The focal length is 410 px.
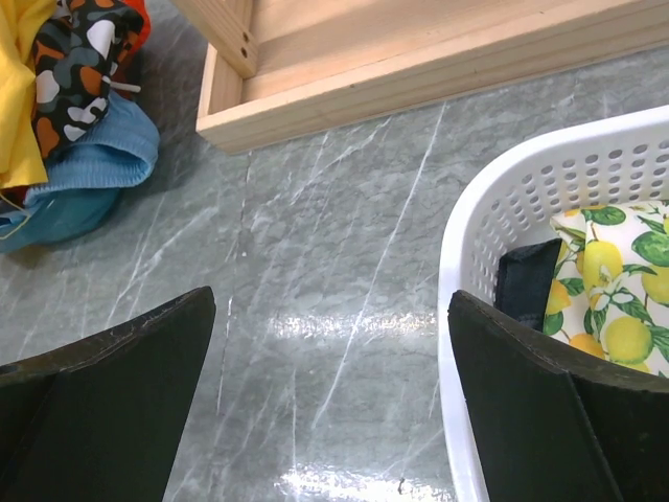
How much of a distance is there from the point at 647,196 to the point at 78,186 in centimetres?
46.9

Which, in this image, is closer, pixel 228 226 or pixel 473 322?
pixel 473 322

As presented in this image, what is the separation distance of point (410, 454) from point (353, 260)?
15.3 centimetres

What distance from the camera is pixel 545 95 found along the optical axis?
0.321 meters

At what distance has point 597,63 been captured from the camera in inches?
12.23

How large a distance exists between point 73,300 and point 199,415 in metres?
0.250

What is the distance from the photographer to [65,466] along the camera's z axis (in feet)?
0.241

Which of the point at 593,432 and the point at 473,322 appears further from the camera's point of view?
the point at 473,322

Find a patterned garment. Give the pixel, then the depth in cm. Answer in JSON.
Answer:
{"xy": [78, 63], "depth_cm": 37.2}

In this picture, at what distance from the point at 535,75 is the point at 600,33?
0.163 ft

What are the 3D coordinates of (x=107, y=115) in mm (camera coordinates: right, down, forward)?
(-240, -136, 415)

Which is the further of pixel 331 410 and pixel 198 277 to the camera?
pixel 198 277

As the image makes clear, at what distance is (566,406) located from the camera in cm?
6.9

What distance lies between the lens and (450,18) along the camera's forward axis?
376mm

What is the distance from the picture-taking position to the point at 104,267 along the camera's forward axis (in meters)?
0.489

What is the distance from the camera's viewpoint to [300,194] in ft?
1.297

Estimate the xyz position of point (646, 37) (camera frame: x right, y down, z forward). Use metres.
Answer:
(0.216, -0.150, 0.289)

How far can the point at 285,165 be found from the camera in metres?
0.413
